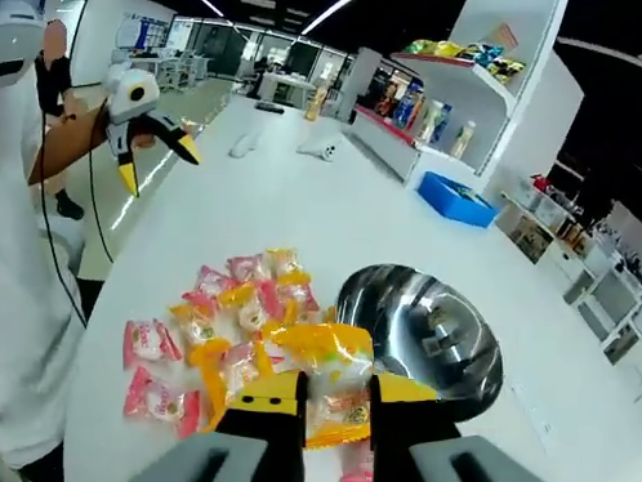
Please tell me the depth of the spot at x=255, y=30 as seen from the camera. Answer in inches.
208.4 inches.
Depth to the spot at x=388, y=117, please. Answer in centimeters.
127.6 centimeters.
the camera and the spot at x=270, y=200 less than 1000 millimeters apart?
Yes.
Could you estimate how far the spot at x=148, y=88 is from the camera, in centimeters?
29.2 centimeters.
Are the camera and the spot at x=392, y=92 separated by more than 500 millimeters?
Yes.
